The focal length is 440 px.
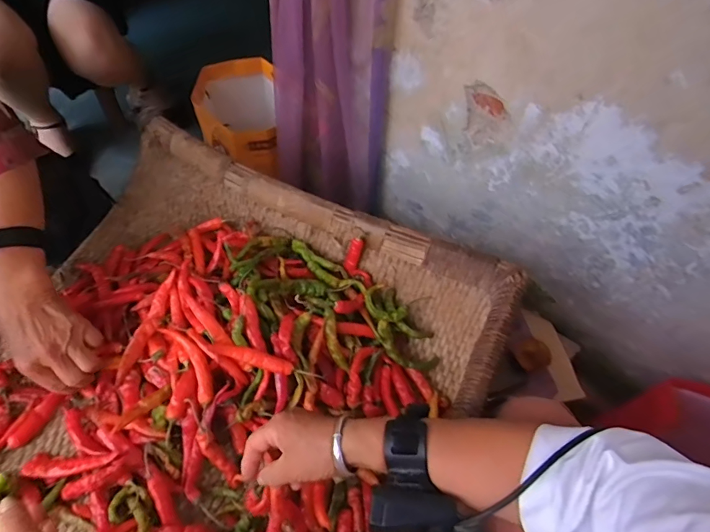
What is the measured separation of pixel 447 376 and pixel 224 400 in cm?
28.0

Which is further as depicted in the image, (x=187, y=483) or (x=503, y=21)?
(x=503, y=21)

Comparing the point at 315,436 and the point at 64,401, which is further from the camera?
the point at 64,401

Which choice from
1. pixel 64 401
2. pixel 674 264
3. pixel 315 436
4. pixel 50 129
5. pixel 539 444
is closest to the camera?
pixel 539 444

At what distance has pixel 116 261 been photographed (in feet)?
1.970

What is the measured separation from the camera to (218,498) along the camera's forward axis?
1.529 ft

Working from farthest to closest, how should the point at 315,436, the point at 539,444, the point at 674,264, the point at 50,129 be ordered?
the point at 50,129 > the point at 674,264 > the point at 315,436 > the point at 539,444

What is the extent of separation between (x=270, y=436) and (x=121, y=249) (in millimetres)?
367

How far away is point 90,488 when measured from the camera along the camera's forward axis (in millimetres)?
435

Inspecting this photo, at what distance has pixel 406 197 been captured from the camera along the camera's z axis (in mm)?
835

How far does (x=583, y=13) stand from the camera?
470 mm

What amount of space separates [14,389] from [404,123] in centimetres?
65.1

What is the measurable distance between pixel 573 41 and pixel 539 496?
478 mm

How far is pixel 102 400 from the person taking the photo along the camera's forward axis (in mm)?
515

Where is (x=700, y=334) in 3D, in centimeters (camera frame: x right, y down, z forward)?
(52.6, 10.4, 65.9)

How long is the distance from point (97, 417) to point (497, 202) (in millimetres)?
636

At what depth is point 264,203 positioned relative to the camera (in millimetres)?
649

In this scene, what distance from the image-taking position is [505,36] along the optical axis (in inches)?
21.41

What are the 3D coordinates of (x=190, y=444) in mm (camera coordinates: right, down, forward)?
(-179, 195, 477)

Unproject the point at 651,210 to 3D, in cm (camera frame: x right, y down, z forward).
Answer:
(39.8, -7.5, 58.1)

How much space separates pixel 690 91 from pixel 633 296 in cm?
33.3

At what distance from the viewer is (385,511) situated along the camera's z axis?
13.93 inches

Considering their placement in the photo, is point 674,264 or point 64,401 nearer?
point 64,401
